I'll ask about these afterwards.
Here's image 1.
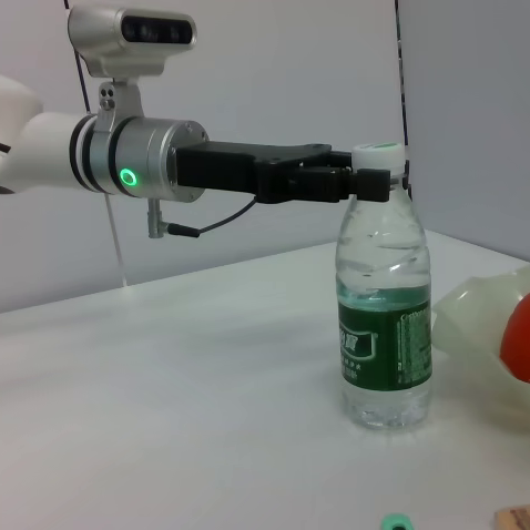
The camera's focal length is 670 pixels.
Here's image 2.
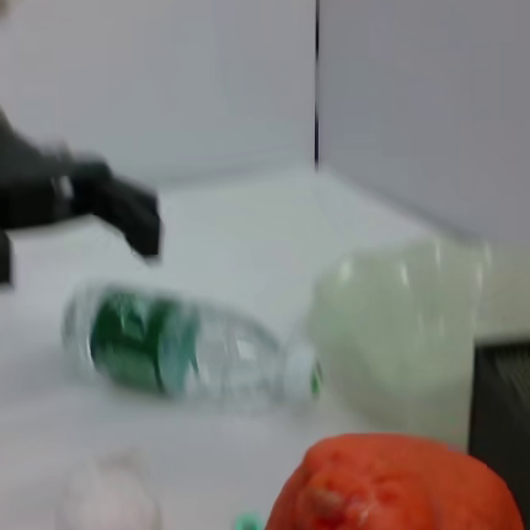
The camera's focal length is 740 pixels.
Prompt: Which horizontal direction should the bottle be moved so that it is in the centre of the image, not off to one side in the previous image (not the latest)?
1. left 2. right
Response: 1

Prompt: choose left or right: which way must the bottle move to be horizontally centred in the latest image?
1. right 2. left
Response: 1

